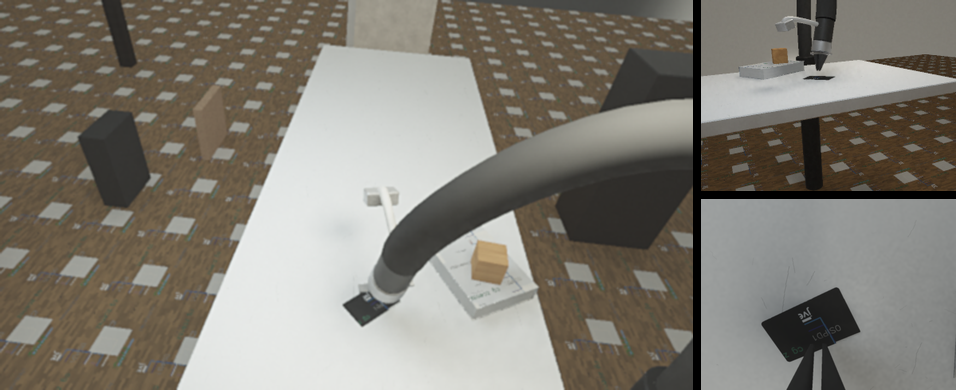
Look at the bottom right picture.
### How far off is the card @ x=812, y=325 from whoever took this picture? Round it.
16 cm, roughly.

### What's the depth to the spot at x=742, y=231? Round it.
The camera is 13 cm from the spot at x=742, y=231.

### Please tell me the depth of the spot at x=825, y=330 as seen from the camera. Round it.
16 cm, roughly.

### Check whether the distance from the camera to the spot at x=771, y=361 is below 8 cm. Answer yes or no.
No.

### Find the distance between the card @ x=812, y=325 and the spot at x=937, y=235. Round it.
About 13 cm, straight-line.

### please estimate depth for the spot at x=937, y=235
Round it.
13 cm from the camera.

